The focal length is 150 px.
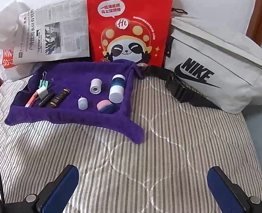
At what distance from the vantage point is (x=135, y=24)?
374 millimetres

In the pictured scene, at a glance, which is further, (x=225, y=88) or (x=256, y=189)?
(x=225, y=88)

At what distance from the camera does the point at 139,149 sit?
11.26 inches

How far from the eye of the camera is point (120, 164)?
0.265 meters

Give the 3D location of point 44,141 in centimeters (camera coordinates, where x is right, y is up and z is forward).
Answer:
(-19.9, -7.3, 29.9)

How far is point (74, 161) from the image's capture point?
26.8 cm

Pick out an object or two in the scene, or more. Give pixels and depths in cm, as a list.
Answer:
- whole grey Nike bag (221, 71): 31.0 cm

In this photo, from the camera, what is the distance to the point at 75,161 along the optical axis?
26.9 centimetres

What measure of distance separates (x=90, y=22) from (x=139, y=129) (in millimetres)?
334

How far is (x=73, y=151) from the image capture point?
0.283 metres

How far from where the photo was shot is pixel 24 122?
1.096ft

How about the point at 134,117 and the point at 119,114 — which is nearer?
the point at 119,114

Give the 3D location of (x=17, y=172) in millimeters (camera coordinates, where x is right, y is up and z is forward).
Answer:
(-255, -133, 239)

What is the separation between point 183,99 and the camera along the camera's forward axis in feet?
1.218

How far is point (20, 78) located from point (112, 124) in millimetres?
473

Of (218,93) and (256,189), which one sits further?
(218,93)

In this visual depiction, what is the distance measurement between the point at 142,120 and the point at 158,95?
0.322 feet

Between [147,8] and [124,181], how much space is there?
0.405m
